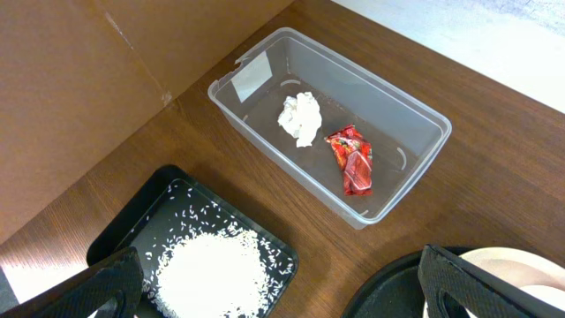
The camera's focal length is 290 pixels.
Tell me which way, left or right, the TCP should go for the red wrapper at pixel <351, 148>. right
How far must the jaws travel forward to reach the level of the white sticker at pixel <256, 73>? No need to be exact. approximately 45 centimeters
how much left or right till im lined up with the white sticker at pixel <256, 73>
No need to be exact. 5 centimeters to the left
